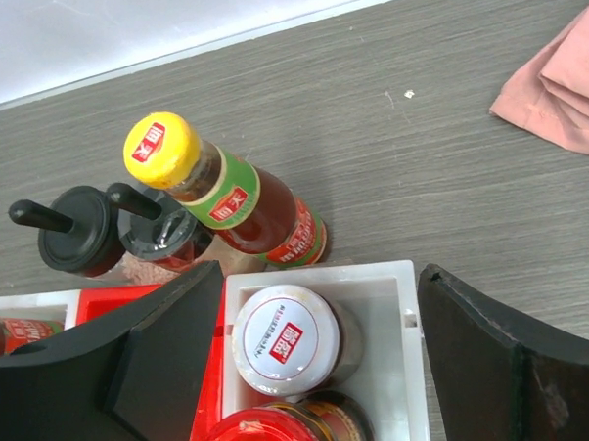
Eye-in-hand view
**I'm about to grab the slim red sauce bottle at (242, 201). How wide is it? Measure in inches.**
Approximately 1.5 in.

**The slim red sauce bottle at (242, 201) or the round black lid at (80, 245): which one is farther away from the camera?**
It would be the round black lid.

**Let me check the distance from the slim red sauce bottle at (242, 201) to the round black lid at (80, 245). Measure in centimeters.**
It comes to 13.6 cm.

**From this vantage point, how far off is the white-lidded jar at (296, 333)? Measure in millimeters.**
The white-lidded jar at (296, 333) sits about 232 mm away.

